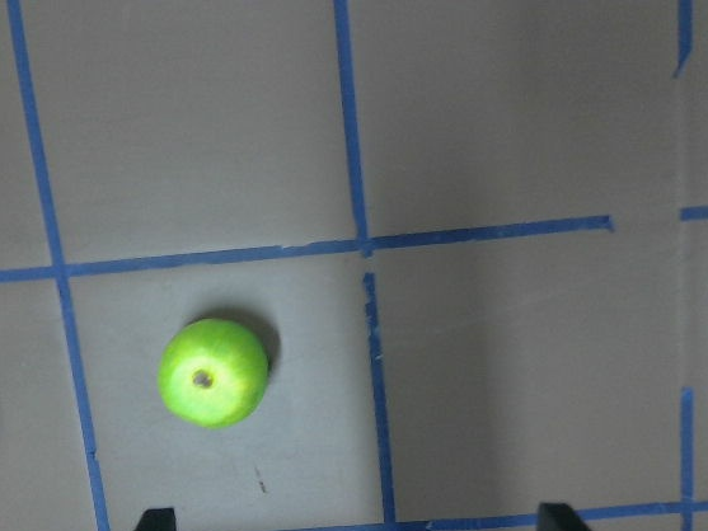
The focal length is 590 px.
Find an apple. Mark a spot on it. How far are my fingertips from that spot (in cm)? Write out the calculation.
Where the fingertips would meet: at (352, 518), depth ≈ 16.0 cm
Apple: at (211, 375), depth ≈ 40.4 cm
Forward = object depth − fingertip depth = 40.4 − 16.0 = 24.4 cm
Right of the fingertips ≈ -7.8 cm
Down from the fingertips ≈ -1.1 cm
Distance = √(forward² + right² + down²) = √(24.4² + (-7.8)² + (-1.1)²) = 25.6 cm
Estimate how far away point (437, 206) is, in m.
0.444
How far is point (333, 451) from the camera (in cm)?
48.0
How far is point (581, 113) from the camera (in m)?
0.429
